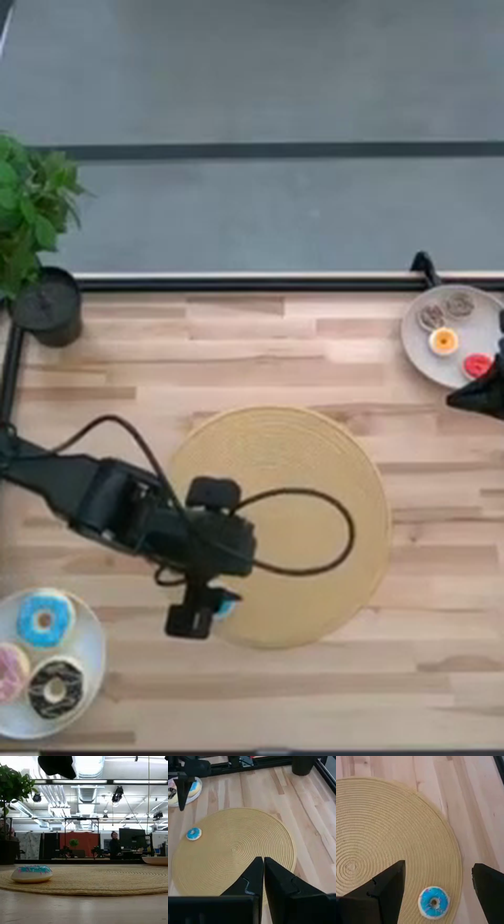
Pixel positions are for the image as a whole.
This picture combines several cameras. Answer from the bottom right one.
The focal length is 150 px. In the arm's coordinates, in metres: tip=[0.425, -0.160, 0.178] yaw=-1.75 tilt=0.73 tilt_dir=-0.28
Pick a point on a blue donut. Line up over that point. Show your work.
Blue donut: pixel (433, 901)
Where the gripper would land: (424, 886)
Gap right in the picture ≈ 0.013 m
Gap up in the picture ≈ -0.024 m
Picture right, in the arm's axes = (cos(yaw), sin(yaw)) = (cos(-1.75), sin(-1.75)) = (-0.178, -0.984)
Picture up, in the arm's axes = (-sin(yaw), cos(yaw)) = (0.984, -0.178)
Move = gap right * picture right + gap up * picture up = 0.013 * (-0.178, -0.984) + (-0.024) * (0.984, -0.178) = (-0.026, -0.009) m
New position = tip + move = (0.425, -0.160) + (-0.026, -0.009) = (0.399, -0.169) m
Distance to move = sqrt((-0.026)^2 + (-0.009)^2) = 0.028 m
Lined up already (within 0.02 m)? 0.028 >= 0.02, so no
